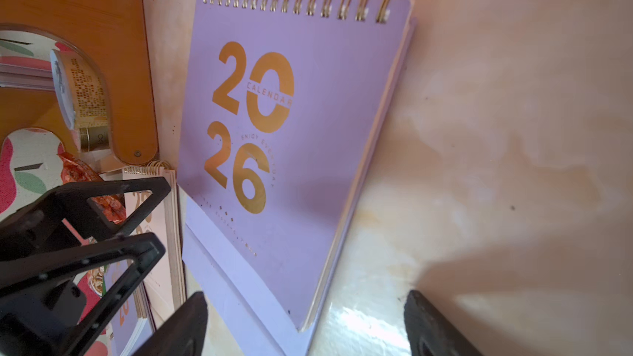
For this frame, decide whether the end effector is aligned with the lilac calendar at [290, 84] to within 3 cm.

Nope.

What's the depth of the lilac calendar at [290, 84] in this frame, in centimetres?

Looks like 11.7 cm.

